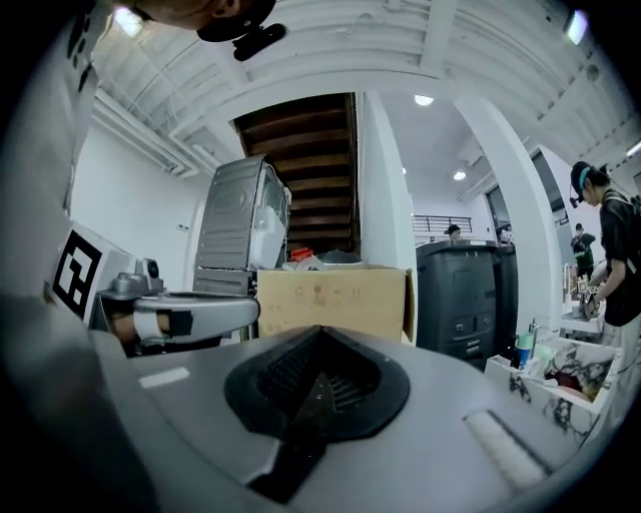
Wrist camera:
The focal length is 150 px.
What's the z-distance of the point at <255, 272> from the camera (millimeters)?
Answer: Close to 864 millimeters.
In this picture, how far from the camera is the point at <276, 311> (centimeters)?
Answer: The depth is 49.1 centimeters.
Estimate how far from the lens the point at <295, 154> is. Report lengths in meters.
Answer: Its depth is about 1.575 meters.
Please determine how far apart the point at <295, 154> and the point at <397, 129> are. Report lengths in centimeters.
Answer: I get 351.1 centimeters.
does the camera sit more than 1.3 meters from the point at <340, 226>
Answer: yes
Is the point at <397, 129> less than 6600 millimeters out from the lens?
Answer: yes
